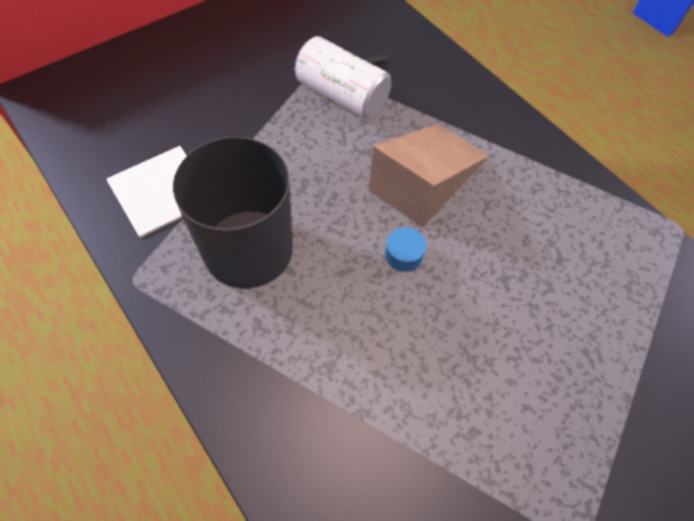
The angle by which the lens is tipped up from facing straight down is 30 degrees.
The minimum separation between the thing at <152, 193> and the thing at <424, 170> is 0.194 m.
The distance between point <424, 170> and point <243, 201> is 0.219 m.
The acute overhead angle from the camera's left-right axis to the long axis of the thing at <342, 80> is 37 degrees.
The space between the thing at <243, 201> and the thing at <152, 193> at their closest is 0.031 m.
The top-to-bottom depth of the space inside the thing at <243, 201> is 0.130 m.
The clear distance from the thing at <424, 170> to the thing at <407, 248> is 0.024 m.
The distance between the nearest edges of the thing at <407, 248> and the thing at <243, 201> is 0.109 m.
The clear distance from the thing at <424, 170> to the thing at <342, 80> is 0.072 m.
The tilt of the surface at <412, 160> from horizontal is 29 degrees.
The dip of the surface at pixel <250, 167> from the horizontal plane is 88 degrees.
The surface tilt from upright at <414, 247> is 90 degrees.
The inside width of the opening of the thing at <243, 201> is 0.112 m.
